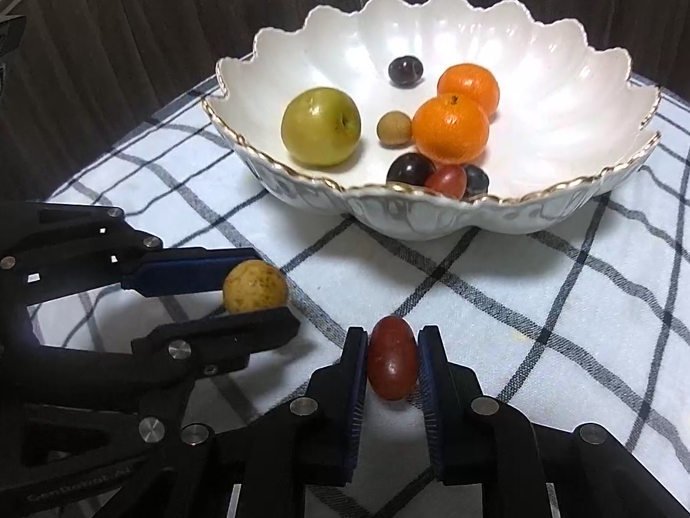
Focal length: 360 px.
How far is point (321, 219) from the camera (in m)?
0.203
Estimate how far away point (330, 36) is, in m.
0.281
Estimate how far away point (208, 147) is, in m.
0.259
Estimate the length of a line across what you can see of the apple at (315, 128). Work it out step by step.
Actual size: about 4.7 cm
Endpoints: (280, 128), (361, 128)
Apparent size = 361 - 280 = 81 px
